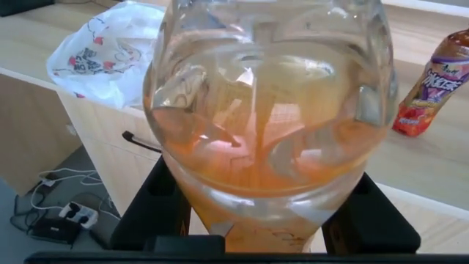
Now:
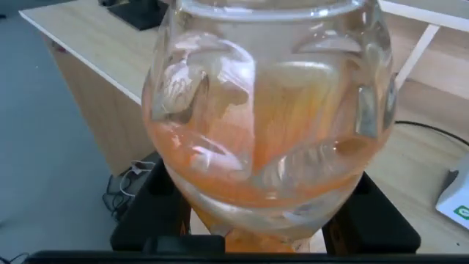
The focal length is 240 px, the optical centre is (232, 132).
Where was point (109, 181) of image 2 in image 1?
[15, 202]
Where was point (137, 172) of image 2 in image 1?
[49, 184]
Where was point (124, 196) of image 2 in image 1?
[39, 212]
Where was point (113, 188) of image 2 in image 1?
[22, 208]
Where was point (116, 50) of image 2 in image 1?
out of view
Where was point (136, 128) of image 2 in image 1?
[36, 137]
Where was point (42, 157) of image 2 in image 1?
out of view
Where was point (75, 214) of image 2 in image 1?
out of view
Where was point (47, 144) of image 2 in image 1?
out of view
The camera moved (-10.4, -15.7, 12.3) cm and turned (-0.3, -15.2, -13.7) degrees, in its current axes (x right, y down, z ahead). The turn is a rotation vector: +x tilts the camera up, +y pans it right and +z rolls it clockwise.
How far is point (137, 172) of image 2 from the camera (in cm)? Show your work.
Same point in image 1: (49, 184)
Lens distortion: small
Corrected for the turn = (49, 184) rotated by (0.3, 15.2, 13.7) degrees = (129, 144)
Disparity in y = 144 - 172 = -28 px
Pixels from centre = 144 - 132 = 12 px
Depth = (focal length * move down - pixels from centre * move ahead) / disparity = (240 * (-15.7) - 12 * 12.3) / (-28) = (-3768 - 147.6) / (-28) = -3915.6 / (-28) = 139.8 cm
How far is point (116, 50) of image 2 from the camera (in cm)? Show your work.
Same point in image 1: out of view, so can't triangulate
Depth ~ 60.4 cm
